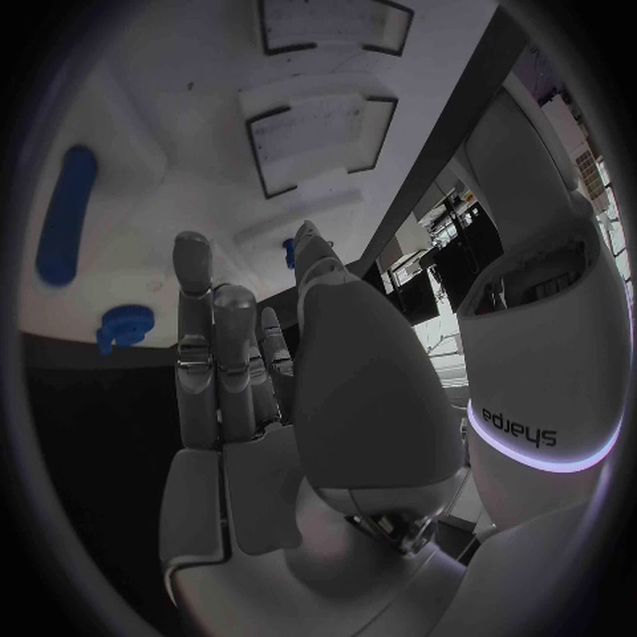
Which one's further back, the spot at (408, 194) or the spot at (228, 207)? -> spot at (408, 194)
Work out which of the spot at (434, 175) and the spot at (451, 250) is closer to the camera. -> spot at (434, 175)
Has the spot at (424, 309) got more than 600 millimetres of space between it and the camera? Yes or no? -> yes
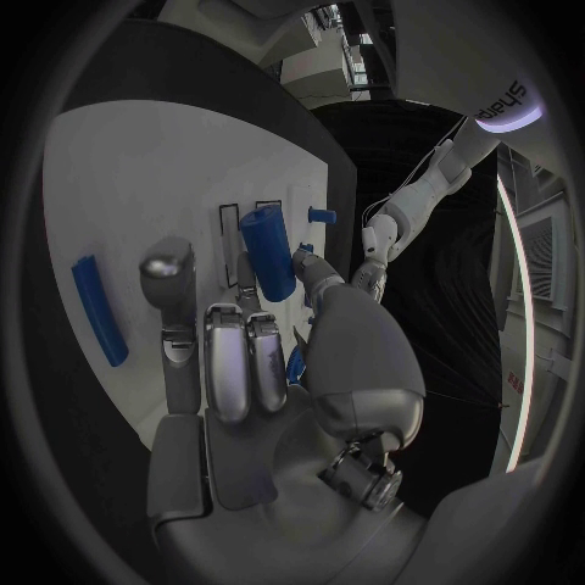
Which one's further back, the spot at (291, 371) or the spot at (255, 199)? -> spot at (291, 371)
Work out which of the spot at (215, 233) and the spot at (377, 141) is closer to the camera. -> spot at (215, 233)
Has the spot at (199, 256) got more than 70 millimetres of space between it and the camera? Yes or no? -> yes
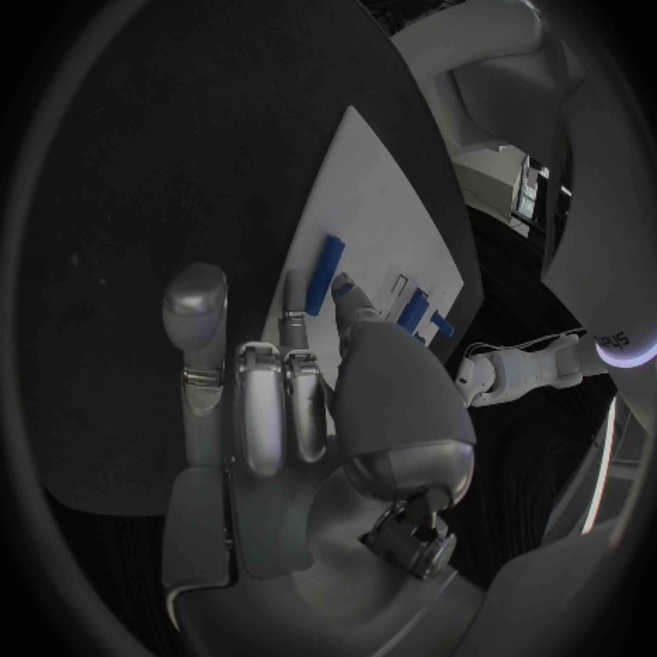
Which one's further back, the spot at (322, 229) or the spot at (211, 207)? -> spot at (322, 229)
Work out which of the spot at (260, 145) and the spot at (223, 264) is closer to the camera. -> spot at (260, 145)
Has the spot at (431, 254) got more than 540 millimetres of space between it and the camera? Yes or no? -> no
